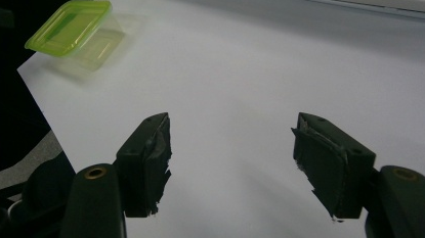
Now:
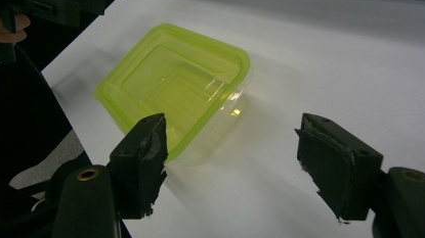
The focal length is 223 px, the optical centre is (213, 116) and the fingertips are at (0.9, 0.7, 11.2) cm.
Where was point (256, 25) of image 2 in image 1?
[240, 29]
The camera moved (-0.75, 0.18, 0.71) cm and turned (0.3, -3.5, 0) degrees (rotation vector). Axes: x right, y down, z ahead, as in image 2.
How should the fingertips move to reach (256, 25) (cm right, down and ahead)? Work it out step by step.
In image 1: (240, 29)
Lens distortion: small
With the camera's turn undone = (240, 29) rotated by (-0.3, 3.5, 0) degrees = (254, 30)
Disparity in y = 30 - 25 = 5 px, too small to triangulate
Estimated depth ≈ 25.6 cm
Right of the camera = (x - centre x) * depth / focal length = (256 - 213) * 25.6 / 223 = 4.9 cm
Down from the camera = (y - centre y) * depth / focal length = (25 - 116) * 25.6 / 223 = -10.4 cm
Offset = (right, down, depth) - fingertips = (4.9, -10.4, 25.6) - (0.9, 0.7, 11.2) = (4.0, -11.1, 14.4) cm
Is that point where the fingertips would close? no
